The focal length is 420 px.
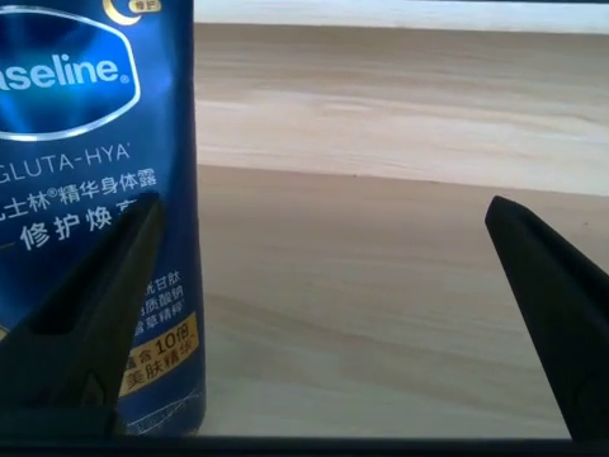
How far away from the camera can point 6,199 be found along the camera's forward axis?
9.8 cm

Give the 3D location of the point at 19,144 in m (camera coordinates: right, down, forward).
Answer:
(-0.067, -0.020, 0.095)

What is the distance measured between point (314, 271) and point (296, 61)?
18.0 centimetres

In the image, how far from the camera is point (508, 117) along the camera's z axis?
346 mm

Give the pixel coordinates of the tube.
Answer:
(61, 191)

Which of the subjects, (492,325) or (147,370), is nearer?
(147,370)

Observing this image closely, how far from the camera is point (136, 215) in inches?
4.13

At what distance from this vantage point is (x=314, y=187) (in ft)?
1.209

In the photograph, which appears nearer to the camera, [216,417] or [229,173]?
[216,417]

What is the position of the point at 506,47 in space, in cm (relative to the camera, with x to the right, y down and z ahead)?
(15.6, -13.9, 31.8)

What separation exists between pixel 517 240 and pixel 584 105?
302 millimetres

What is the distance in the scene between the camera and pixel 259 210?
0.333m

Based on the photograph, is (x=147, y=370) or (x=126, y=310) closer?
(x=126, y=310)

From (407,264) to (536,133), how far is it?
179mm

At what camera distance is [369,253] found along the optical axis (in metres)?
0.289

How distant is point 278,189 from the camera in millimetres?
363

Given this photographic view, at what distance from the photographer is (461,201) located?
35.4cm

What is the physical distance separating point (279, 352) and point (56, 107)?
15.5cm
